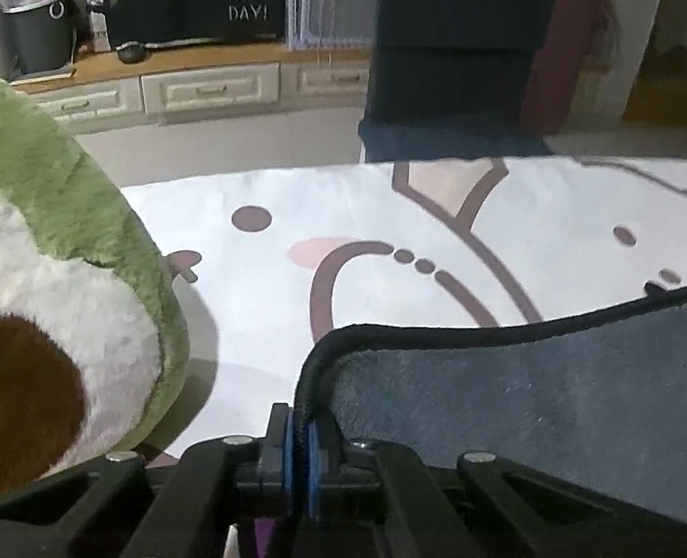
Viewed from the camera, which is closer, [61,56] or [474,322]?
[474,322]

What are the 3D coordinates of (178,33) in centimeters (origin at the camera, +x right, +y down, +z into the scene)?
(-56.4, -86.8, 167.0)

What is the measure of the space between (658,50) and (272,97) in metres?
2.157

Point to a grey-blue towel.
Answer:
(576,400)

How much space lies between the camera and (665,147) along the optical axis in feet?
6.969

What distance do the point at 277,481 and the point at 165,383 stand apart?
0.394 feet

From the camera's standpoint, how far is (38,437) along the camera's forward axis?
0.509 ft

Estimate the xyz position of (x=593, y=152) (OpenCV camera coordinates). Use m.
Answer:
(1.026, -0.514, 1.970)

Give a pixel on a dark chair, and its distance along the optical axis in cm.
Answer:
(460, 28), 93.9 cm

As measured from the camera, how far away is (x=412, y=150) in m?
1.006

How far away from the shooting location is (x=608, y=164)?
1.385 feet

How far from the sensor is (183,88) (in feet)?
5.708

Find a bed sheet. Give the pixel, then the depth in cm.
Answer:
[447,250], 32.3 cm

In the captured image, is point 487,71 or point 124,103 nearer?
point 487,71

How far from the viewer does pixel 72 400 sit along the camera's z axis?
6.45 inches

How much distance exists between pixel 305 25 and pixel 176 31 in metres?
0.451

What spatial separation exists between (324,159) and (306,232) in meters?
1.450

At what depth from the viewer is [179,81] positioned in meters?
1.715

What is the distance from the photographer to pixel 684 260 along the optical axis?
34.5cm
